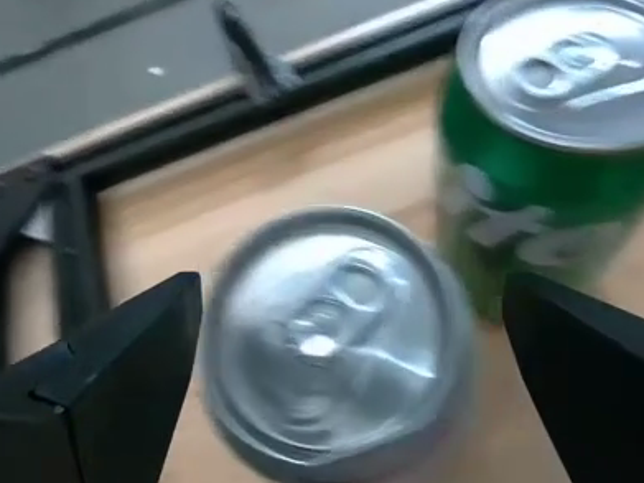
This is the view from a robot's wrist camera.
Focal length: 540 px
Q1. Measuring horizontal pixel position from the image's left edge, is the black frame rail located at (58, 183) farther from that edge than the green can located at (577, 103)? Answer in JSON.
A1. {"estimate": "no"}

Q2. Annotating this image, I draw a line starting at the gripper and ending at the green can located at (577, 103). Does it head left or right? Answer in JSON.
A2. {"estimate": "right"}

